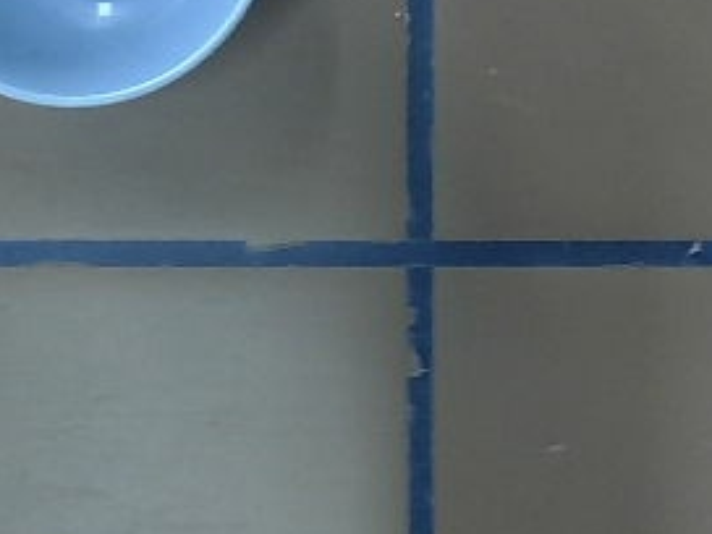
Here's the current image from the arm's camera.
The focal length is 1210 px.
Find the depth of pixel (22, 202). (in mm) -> Roughly 451 millimetres from the viewpoint.
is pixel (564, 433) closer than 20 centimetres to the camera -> no
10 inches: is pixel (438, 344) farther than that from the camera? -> yes
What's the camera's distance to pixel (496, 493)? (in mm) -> I'd estimate 460 millimetres.
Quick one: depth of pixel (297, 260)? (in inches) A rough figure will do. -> It's about 18 inches away.
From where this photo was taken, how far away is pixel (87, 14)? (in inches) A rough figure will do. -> It's roughly 17 inches from the lens.
